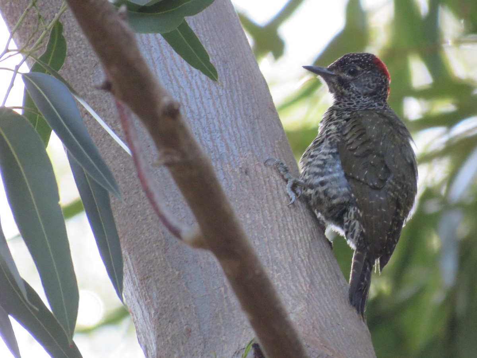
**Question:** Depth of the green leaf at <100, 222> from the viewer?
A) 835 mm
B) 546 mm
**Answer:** B

